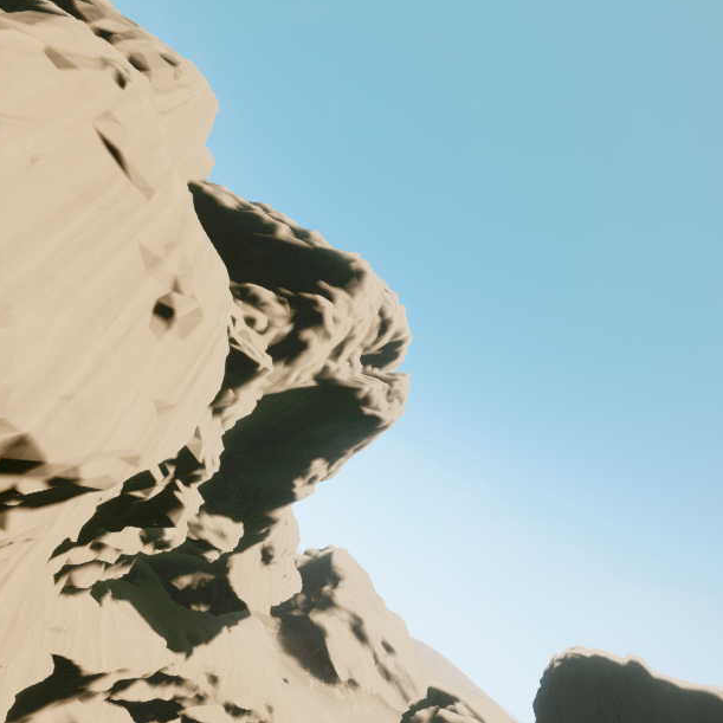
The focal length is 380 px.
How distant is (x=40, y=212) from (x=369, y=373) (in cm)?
3496

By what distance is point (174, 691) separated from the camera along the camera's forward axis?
35.9m

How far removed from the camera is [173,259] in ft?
37.5

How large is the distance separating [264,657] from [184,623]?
14313 mm

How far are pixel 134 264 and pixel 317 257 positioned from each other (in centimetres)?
2106

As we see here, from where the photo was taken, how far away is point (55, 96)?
27.7 feet

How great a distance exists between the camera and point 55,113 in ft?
27.4

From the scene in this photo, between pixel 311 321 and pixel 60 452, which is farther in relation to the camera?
pixel 311 321

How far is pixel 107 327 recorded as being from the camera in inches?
382

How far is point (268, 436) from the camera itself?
35640 millimetres

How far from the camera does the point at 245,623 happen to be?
61158 mm

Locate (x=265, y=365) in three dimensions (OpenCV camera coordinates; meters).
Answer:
(-5.17, 0.15, 20.52)

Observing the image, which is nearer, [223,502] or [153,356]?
[153,356]

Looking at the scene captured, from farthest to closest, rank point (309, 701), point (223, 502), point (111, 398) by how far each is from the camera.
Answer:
point (309, 701)
point (223, 502)
point (111, 398)

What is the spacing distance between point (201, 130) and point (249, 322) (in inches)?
500

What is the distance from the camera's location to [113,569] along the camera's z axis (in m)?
27.0

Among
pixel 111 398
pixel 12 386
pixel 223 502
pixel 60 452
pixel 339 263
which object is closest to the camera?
pixel 12 386

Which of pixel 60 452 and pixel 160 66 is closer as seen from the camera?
pixel 60 452

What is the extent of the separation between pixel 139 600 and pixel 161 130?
1637 inches

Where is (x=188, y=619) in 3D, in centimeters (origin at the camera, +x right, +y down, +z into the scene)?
(-1856, 2766, 4152)

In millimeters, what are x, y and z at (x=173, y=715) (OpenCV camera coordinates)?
(-18464, 34672, 38119)

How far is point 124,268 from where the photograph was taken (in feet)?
33.3

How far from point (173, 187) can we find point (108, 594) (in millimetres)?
35073
